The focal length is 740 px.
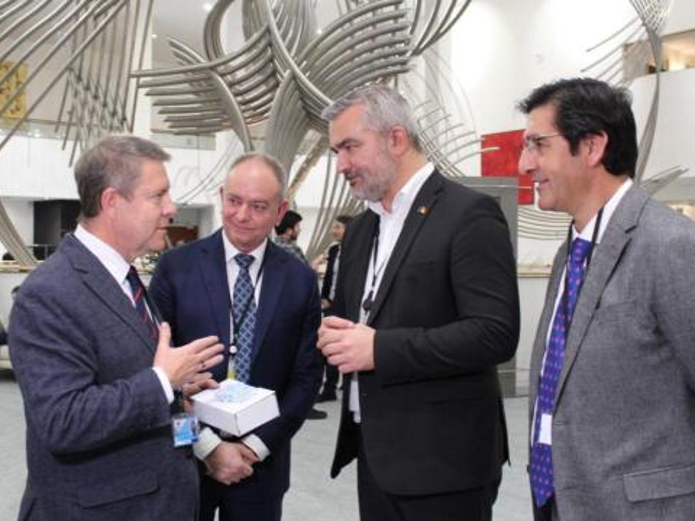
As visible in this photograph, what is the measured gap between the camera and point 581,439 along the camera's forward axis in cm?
139

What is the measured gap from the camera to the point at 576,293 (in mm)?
1498

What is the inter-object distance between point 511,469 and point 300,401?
2792 mm

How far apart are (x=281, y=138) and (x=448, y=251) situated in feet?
13.1

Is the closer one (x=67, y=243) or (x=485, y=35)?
(x=67, y=243)

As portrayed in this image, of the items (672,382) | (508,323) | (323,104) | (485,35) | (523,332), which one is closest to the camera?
(672,382)

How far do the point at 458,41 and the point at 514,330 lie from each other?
16.9m

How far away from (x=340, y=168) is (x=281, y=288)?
0.38 meters

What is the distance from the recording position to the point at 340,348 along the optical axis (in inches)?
62.9

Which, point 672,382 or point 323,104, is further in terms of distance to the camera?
point 323,104

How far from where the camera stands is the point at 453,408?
5.46ft

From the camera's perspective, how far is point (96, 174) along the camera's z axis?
1505 mm

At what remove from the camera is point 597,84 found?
1.52m

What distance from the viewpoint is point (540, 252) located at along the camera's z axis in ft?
55.1

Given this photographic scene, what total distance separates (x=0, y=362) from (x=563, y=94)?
7771 mm

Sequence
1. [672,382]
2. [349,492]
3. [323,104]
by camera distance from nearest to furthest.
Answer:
1. [672,382]
2. [349,492]
3. [323,104]

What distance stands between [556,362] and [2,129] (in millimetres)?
17083

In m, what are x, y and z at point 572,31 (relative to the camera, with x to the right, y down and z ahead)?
(4.79, -4.89, 15.89)

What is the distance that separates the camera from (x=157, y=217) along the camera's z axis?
153cm

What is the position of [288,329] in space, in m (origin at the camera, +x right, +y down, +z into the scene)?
(-0.16, 0.19, 1.99)

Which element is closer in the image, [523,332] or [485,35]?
[523,332]

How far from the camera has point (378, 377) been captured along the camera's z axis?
168 centimetres

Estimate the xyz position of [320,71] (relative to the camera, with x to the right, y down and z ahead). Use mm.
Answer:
(-190, -1333, 5204)
